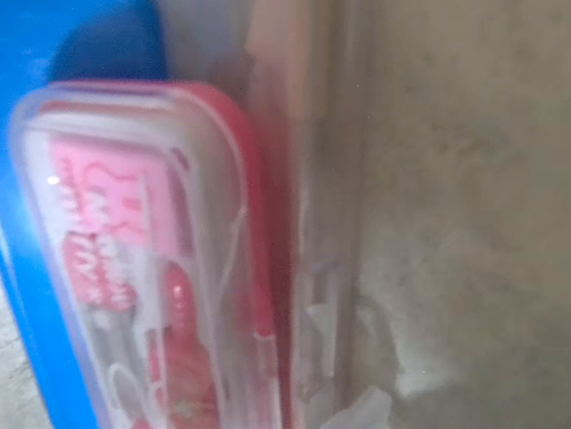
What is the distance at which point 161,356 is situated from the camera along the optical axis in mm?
90

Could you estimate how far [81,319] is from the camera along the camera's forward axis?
0.322 ft

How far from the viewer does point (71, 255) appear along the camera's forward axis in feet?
0.302

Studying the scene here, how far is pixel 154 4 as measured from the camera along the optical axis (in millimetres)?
87

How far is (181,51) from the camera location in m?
0.087

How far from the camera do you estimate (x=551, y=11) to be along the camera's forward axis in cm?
6.7
